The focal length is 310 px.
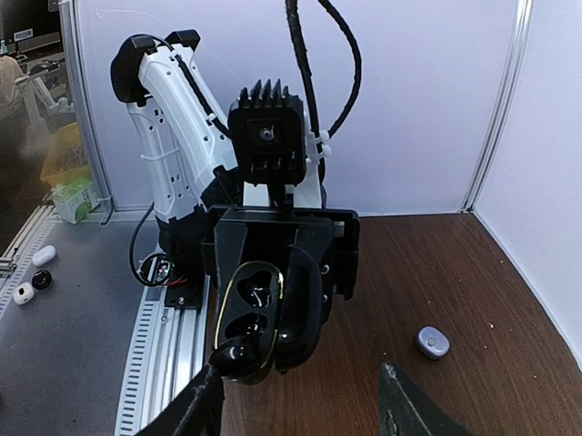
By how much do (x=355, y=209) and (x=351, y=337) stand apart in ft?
1.318

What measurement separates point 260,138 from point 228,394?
39.2 cm

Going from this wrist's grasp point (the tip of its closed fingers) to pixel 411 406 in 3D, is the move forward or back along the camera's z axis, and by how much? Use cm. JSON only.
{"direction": "back", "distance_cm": 2.8}

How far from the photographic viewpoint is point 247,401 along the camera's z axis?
15.16 inches

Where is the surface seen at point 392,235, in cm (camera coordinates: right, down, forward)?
(22.6, 4.5, 69.5)

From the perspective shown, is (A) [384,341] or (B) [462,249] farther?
(B) [462,249]

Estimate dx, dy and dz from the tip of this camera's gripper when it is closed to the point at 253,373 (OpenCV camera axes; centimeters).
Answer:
(-1.6, -0.2, 0.1)

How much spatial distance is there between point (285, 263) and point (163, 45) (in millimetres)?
321

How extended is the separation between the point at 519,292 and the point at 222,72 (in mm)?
798

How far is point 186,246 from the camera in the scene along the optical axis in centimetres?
48.9

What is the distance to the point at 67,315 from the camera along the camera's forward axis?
1.482ft

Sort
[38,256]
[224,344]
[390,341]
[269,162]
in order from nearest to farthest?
[224,344] < [269,162] < [390,341] < [38,256]

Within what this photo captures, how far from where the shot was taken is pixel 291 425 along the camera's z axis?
359 mm

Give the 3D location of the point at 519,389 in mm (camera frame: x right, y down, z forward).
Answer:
(387, 299, 375)

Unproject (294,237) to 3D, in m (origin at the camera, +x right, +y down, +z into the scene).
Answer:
(-0.001, 0.012, 0.178)

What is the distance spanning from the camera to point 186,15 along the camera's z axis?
18.95 inches

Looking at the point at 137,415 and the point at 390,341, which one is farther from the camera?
the point at 390,341

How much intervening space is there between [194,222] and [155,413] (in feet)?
1.013

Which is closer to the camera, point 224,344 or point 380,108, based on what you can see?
point 224,344

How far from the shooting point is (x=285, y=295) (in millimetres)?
122

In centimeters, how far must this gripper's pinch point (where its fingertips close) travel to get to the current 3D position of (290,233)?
9.7

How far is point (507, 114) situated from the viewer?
64.9 centimetres

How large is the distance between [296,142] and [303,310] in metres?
0.078

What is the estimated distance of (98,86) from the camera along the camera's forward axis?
52.9 cm

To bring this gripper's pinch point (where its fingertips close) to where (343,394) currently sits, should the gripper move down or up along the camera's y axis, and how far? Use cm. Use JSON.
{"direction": "down", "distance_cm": 20.9}

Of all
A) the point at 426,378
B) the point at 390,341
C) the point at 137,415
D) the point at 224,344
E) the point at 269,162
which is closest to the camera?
the point at 224,344

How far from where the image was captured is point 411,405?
64mm
